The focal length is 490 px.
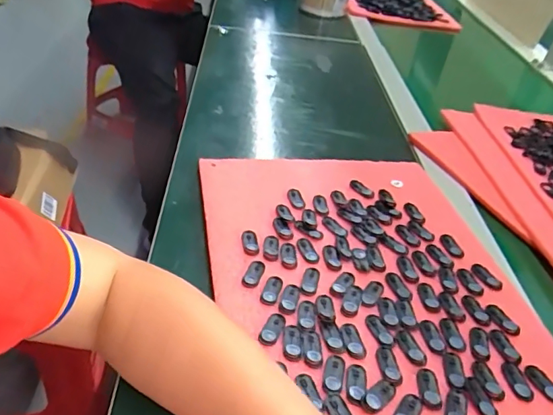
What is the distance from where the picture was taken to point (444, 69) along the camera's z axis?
4.078 ft

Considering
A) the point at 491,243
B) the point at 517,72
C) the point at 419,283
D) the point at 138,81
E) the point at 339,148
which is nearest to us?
the point at 419,283

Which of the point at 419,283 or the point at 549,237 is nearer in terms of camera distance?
the point at 419,283

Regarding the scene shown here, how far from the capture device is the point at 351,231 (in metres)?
0.482

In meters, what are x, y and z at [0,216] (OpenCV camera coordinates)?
(-0.145, 0.005, 0.245)

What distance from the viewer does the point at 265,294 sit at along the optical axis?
0.396 m

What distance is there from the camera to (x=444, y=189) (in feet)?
1.893

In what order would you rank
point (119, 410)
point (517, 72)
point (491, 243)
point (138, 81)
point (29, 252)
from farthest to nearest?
1. point (138, 81)
2. point (517, 72)
3. point (491, 243)
4. point (119, 410)
5. point (29, 252)

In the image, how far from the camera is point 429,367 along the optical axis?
36.1cm

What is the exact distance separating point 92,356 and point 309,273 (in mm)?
695

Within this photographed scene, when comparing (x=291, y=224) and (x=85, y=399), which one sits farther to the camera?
(x=85, y=399)

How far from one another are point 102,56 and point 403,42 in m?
1.001

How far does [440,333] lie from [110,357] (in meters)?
0.252

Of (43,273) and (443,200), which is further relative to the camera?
(443,200)

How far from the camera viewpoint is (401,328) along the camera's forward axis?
387 millimetres

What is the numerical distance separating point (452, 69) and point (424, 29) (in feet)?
0.374

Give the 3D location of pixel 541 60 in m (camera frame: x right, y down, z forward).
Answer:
(0.543, -0.300, 1.077)

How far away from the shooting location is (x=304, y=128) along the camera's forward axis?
676 millimetres

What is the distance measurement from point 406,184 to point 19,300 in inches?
17.47

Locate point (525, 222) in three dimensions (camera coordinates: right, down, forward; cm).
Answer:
(26.6, 1.8, 54.7)

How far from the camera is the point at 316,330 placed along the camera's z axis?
370 mm

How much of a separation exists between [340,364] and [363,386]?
0.074 feet

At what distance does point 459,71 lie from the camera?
1209mm
